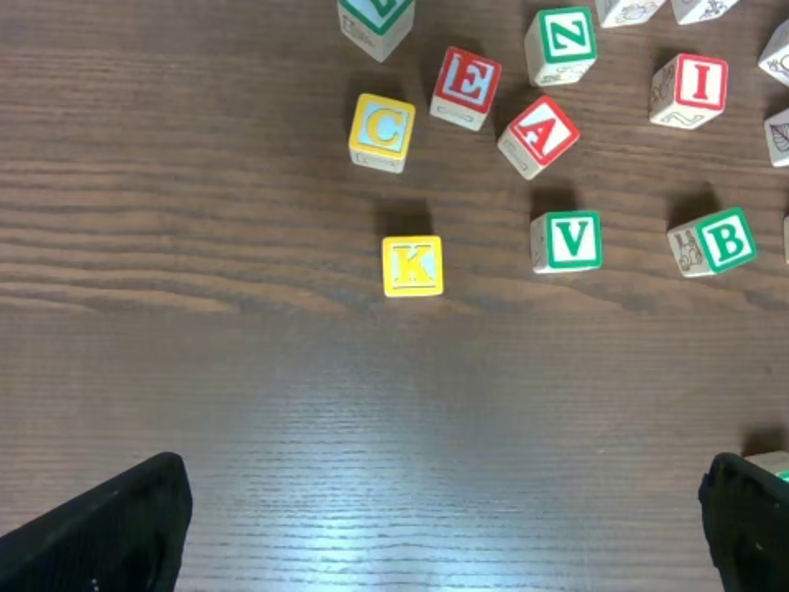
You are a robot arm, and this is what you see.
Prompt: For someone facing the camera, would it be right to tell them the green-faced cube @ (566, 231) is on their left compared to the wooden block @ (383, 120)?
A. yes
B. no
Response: A

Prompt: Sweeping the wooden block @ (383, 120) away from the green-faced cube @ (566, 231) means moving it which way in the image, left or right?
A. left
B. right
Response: A

